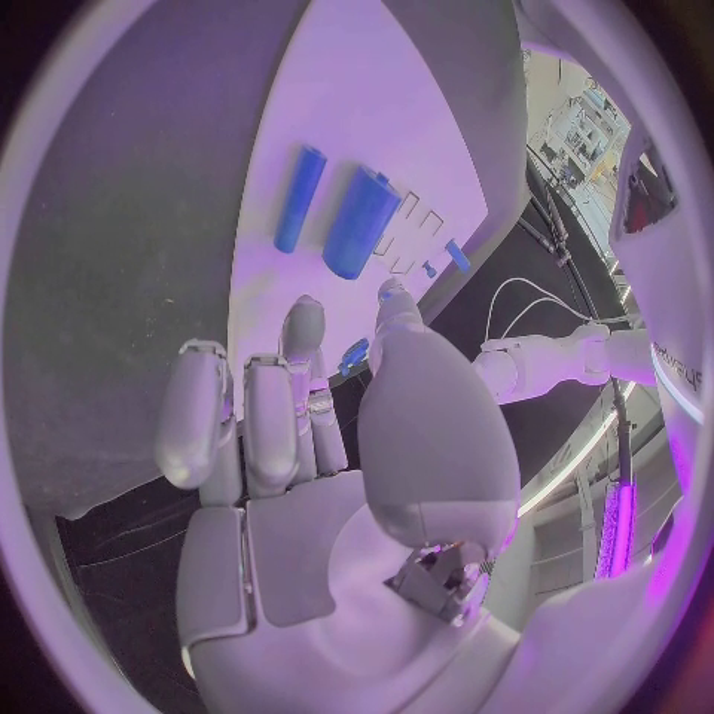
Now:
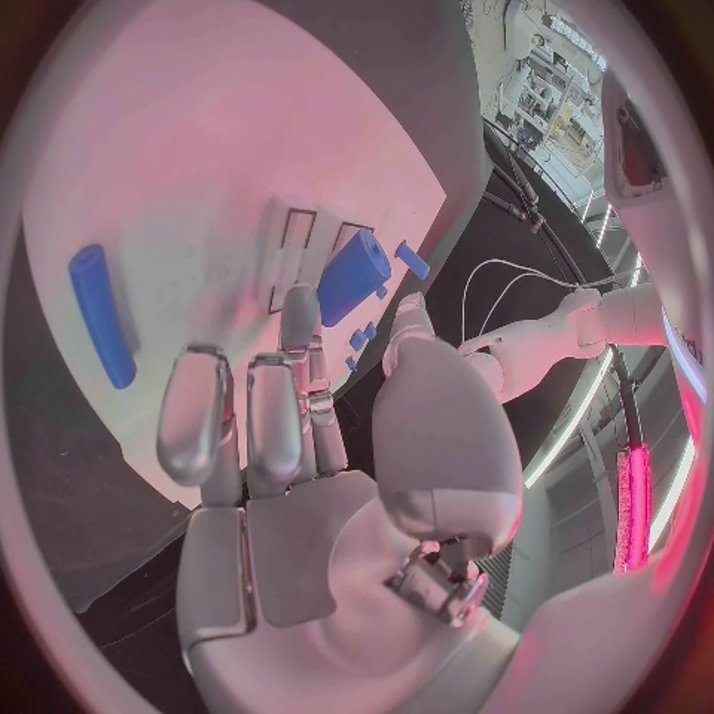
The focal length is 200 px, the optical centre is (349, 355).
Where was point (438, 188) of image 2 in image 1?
[483, 203]
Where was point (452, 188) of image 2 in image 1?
[494, 207]
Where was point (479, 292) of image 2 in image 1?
[503, 307]
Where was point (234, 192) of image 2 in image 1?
[385, 168]
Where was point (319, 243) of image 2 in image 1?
[413, 218]
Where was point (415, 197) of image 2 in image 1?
[468, 207]
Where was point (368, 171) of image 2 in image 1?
[446, 182]
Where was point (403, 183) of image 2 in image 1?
[463, 195]
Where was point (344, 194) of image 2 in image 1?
[430, 192]
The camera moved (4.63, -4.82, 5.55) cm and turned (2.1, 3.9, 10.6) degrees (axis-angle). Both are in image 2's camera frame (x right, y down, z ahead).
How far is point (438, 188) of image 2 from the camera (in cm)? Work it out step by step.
Match in image 1: (483, 203)
Lens distortion: too large to triangulate
Depth by eye ≈ 20.9 cm
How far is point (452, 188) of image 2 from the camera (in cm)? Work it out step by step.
Match in image 1: (494, 207)
Lens distortion: too large to triangulate
Depth by eye ≈ 25.0 cm
